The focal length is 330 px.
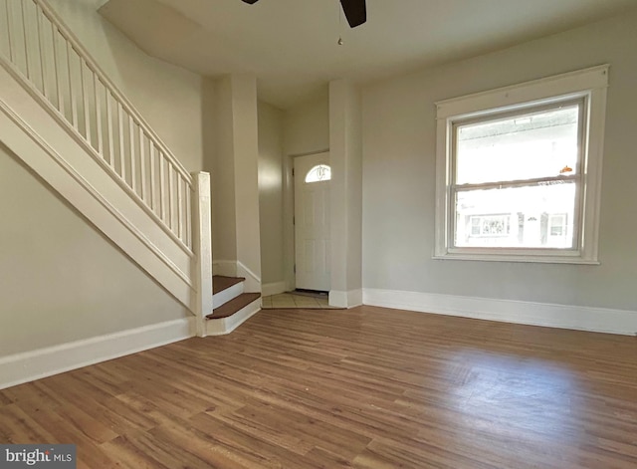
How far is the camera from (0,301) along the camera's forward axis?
7.03 feet

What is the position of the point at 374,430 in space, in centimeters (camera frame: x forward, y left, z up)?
(164, -28, -99)

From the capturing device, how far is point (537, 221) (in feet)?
11.4

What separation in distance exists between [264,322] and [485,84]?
361 cm

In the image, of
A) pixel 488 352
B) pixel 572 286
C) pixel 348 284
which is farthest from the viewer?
pixel 348 284

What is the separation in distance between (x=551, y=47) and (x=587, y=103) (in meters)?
0.67

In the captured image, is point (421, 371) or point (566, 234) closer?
point (421, 371)

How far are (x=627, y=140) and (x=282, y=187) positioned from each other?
412cm

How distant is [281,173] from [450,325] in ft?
10.9

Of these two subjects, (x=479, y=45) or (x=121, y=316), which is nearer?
(x=121, y=316)

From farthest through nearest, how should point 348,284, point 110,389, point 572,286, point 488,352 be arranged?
point 348,284 > point 572,286 > point 488,352 > point 110,389

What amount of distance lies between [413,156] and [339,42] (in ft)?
5.52

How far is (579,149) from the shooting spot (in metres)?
3.24

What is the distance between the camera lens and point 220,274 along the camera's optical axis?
14.3ft

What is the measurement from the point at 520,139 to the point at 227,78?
11.6ft

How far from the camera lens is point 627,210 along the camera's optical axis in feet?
9.96

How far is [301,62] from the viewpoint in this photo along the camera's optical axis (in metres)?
3.79

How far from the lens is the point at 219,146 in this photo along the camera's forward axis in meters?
4.30

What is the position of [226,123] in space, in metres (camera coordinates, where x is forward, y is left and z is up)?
(4.21, 1.19, 1.43)

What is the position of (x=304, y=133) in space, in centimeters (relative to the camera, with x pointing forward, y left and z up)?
(503, 22, 155)

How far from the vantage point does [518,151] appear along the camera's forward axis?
3.54m

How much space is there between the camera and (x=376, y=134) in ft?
14.2

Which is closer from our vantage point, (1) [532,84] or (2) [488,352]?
(2) [488,352]
